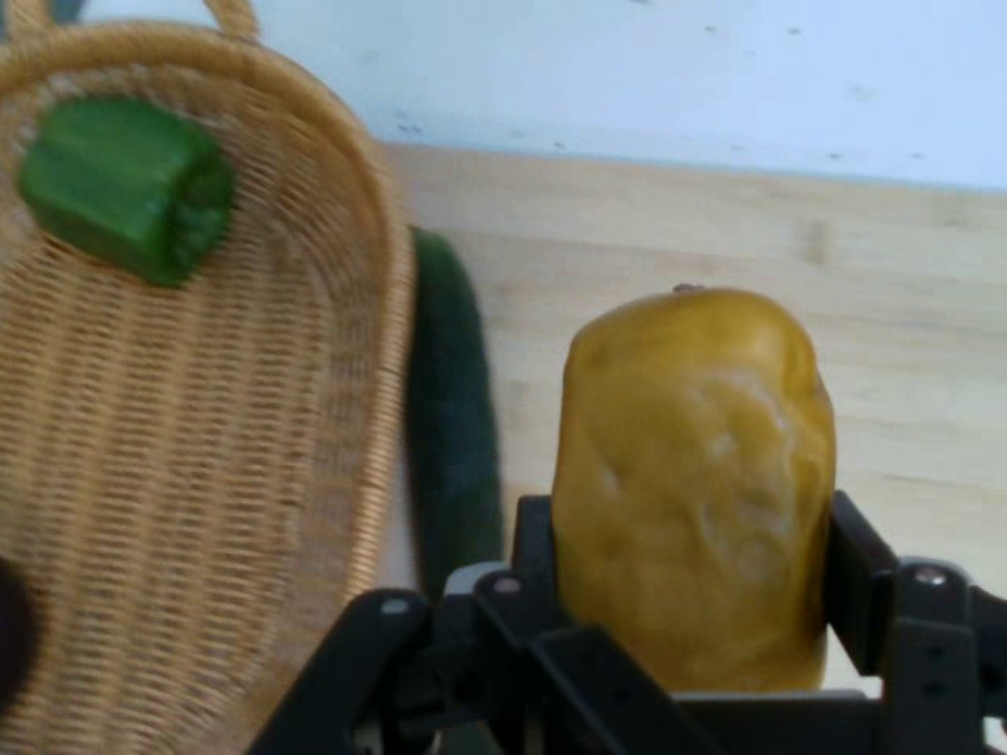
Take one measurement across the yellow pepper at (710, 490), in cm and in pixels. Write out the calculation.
True span ≈ 4.7 cm
Edge pixels: (553, 490), (833, 490)
Span in the image = 833 - 553 = 280 px
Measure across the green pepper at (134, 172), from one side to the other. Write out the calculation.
True span ≈ 7.2 cm
Edge pixels: (94, 256), (165, 109)
Span in the image = sqrt((165 - 94)^2 + (256 - 109)^2) = 163 px
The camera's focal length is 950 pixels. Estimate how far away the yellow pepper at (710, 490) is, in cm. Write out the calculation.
Depth = focal length * true span / span in the image = 950 * 4.7 / 280 = 15.9 cm
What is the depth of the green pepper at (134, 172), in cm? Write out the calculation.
Depth = focal length * true span / span in the image = 950 * 7.2 / 163 = 42.0 cm
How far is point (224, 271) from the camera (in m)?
0.45
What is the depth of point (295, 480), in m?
0.41
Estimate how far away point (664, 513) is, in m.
0.15
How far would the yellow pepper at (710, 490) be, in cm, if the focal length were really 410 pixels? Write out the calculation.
Depth = focal length * true span / span in the image = 410 * 4.7 / 280 = 6.9 cm
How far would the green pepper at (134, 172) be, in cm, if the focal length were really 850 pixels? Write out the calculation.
Depth = focal length * true span / span in the image = 850 * 7.2 / 163 = 37.5 cm
